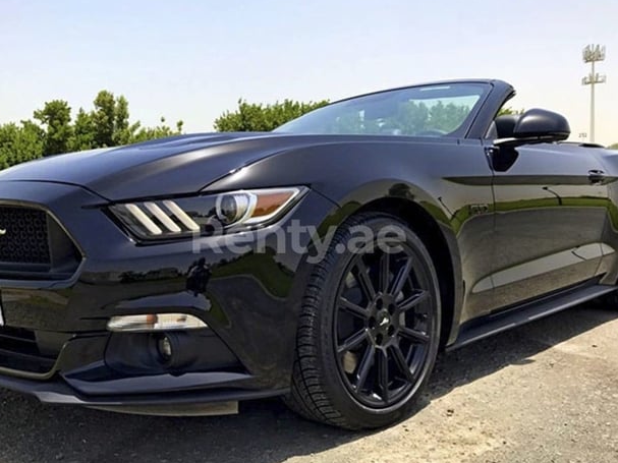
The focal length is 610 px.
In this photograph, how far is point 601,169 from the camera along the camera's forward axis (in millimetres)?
3899

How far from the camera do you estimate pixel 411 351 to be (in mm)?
2530

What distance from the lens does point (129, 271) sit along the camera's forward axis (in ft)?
6.10

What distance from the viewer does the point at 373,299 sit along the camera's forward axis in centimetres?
234

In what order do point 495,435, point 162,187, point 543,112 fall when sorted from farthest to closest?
point 543,112
point 495,435
point 162,187

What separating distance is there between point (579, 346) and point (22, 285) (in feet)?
9.88

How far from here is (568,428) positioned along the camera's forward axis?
2368 mm

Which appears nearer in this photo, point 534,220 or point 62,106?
point 534,220

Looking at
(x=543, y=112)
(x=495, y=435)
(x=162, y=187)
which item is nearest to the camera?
(x=162, y=187)

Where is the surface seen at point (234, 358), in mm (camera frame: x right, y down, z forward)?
(-240, 410, 1964)

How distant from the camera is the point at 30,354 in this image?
206cm

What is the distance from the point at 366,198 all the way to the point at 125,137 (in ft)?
146

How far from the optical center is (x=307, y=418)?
7.43 ft

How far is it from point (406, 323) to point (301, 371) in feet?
2.02

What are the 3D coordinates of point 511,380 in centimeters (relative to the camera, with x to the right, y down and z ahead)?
(98, 72, 295)

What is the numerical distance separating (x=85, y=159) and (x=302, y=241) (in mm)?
919

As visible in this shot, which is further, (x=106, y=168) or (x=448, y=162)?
(x=448, y=162)

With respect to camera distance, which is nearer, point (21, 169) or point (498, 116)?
point (21, 169)

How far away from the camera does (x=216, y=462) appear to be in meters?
2.09

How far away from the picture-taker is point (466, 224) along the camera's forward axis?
8.85 feet

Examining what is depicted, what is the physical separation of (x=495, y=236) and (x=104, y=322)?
183 centimetres

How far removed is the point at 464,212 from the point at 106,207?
1.53 meters

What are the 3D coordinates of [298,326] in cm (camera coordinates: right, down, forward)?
(-3, 32, 208)
